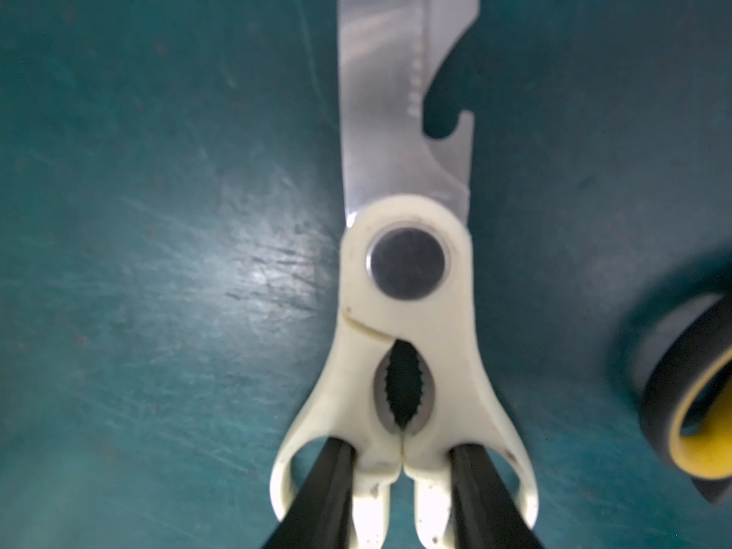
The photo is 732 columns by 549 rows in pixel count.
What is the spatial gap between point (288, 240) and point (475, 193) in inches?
1.71

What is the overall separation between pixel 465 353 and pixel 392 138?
0.153 feet

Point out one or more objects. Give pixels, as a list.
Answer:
- cream-handled scissors (407, 295)

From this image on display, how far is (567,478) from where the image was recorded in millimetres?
105

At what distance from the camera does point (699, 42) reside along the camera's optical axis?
51 mm

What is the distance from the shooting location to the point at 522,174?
0.207 ft

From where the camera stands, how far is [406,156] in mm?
61

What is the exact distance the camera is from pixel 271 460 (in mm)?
110

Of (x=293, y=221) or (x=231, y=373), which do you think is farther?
(x=231, y=373)

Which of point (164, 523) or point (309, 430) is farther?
point (164, 523)

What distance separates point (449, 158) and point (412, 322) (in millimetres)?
33

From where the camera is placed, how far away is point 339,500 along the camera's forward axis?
7.1 centimetres

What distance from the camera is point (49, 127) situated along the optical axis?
0.218 ft

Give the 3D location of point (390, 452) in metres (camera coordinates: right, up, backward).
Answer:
(0.007, -0.045, -0.083)

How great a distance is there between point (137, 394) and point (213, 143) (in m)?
0.080

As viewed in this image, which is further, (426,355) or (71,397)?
(71,397)

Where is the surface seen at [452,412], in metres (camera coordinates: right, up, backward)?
(0.022, -0.032, -0.076)

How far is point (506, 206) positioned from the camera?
6.6 cm
